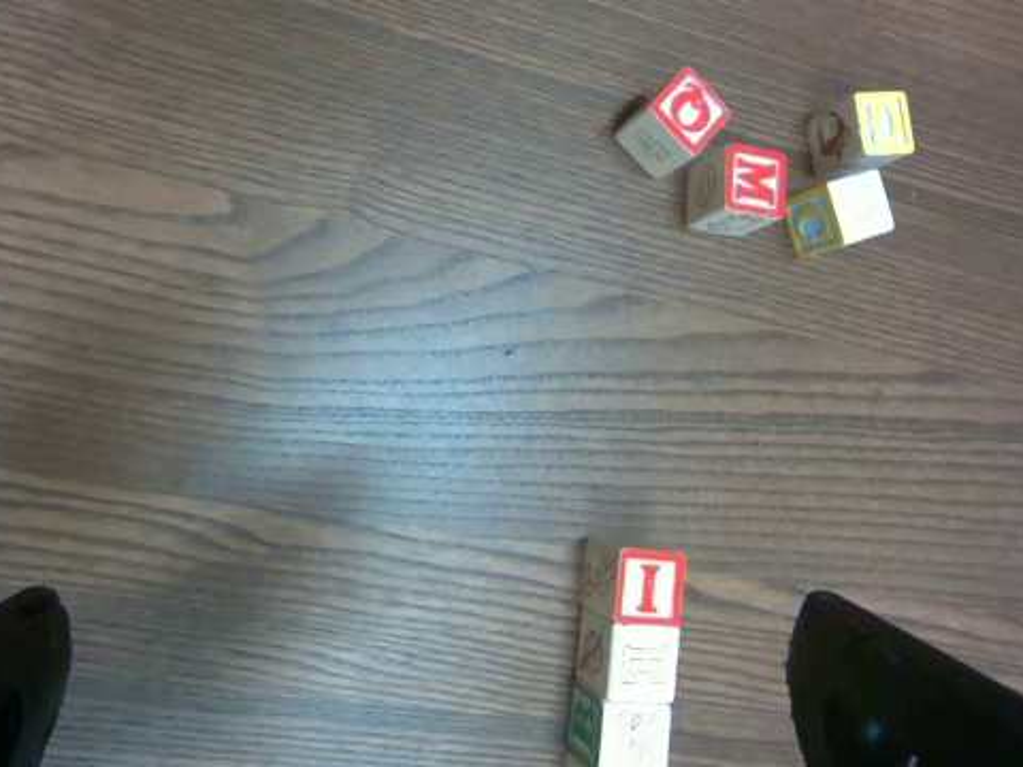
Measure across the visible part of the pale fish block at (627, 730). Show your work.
Real span ≈ 3.9 cm
Edge pixels: (570, 725), (667, 734)
Span in pixels = √((667 - 570)² + (734 - 725)²) = 97 px
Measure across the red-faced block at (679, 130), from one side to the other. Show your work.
Real span ≈ 3.0 cm
Edge pixels: (652, 100), (699, 152)
Span in pixels = √((699 - 652)² + (152 - 100)²) = 70 px
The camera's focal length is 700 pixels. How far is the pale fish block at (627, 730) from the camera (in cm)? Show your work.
Distance from the camera = focal length · real span / span in pixels = 700 · 3.9 / 97 = 28.1 cm
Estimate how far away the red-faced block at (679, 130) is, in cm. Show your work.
Distance from the camera = focal length · real span / span in pixels = 700 · 3.0 / 70 = 30.0 cm
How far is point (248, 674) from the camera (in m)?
0.27
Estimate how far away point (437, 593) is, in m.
0.29
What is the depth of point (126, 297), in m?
0.27
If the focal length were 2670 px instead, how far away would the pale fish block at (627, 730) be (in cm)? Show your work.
Distance from the camera = focal length · real span / span in pixels = 2670 · 3.9 / 97 = 107.4 cm
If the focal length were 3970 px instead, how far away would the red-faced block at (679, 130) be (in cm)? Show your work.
Distance from the camera = focal length · real span / span in pixels = 3970 · 3.0 / 70 = 170.1 cm
